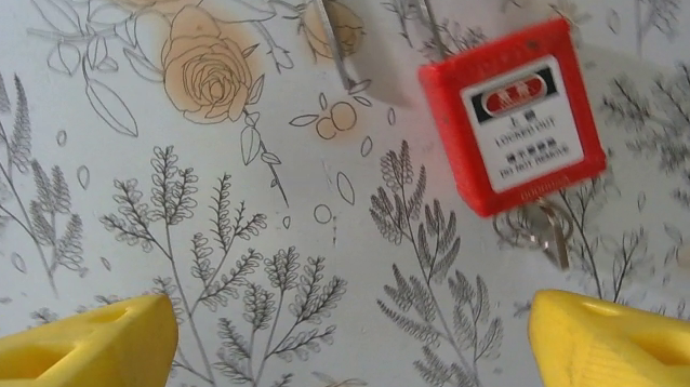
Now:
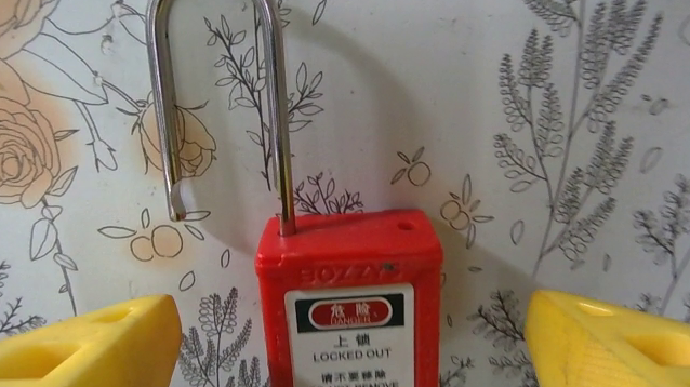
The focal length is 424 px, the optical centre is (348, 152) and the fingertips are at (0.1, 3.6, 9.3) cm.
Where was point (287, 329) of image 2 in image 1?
[470, 124]
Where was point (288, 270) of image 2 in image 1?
[458, 71]
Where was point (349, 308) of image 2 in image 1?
[513, 91]
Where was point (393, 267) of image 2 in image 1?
[535, 44]
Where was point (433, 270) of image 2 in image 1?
[565, 38]
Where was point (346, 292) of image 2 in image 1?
[506, 77]
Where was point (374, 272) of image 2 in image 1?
[522, 52]
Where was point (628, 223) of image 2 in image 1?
out of view
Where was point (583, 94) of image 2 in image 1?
out of view
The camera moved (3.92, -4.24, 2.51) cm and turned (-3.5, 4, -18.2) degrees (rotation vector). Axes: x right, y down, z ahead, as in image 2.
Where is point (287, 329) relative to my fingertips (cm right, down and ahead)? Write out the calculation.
Same point in image 1: (470, 124)
Lens distortion: small
With the camera's turn undone = (470, 124) rotated by (3.5, -4, 18.2) degrees = (446, 133)
Shift in y = 133 - 329 = -196 px
Pixels from centre = 133 - 152 = -19 px
Depth = (focal length * move down - pixels from centre * move ahead) / shift = (424 * (-4.24) - (-19) * 2.51) / (-196) = (-1797.76 - (-47.69)) / (-196) = -1750.07 / (-196) = 8.9 cm
Right of the camera = (x - centre x) * depth / focal length = (287 - 348) * 8.9 / 424 = -1.3 cm
Down from the camera = (y - centre y) * depth / focal length = (329 - 152) * 8.9 / 424 = 3.7 cm
From the fingertips = (right, down, depth) - fingertips = (-1.3, 3.7, 8.9) - (0.1, 3.6, 9.3) = (-1.4, 0.1, -0.4) cm
Between the fingers? yes
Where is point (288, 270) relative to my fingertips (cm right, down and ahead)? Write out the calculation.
Same point in image 1: (458, 71)
Lens distortion: small
With the camera's turn undone = (458, 71) rotated by (3.5, -4, 18.2) degrees = (452, 80)
Shift in y = 80 - 270 = -190 px
Pixels from centre = 80 - 152 = -72 px
Depth = (focal length * move down - pixels from centre * move ahead) / shift = (424 * (-4.24) - (-72) * 2.51) / (-190) = (-1797.76 - (-180.72)) / (-190) = -1617.04 / (-190) = 8.5 cm
Right of the camera = (x - centre x) * depth / focal length = (288 - 348) * 8.5 / 424 = -1.2 cm
Down from the camera = (y - centre y) * depth / focal length = (270 - 152) * 8.5 / 424 = 2.4 cm
From the fingertips = (right, down, depth) - fingertips = (-1.2, 2.4, 8.5) - (0.1, 3.6, 9.3) = (-1.3, -1.2, -0.8) cm
Between the fingers? maybe
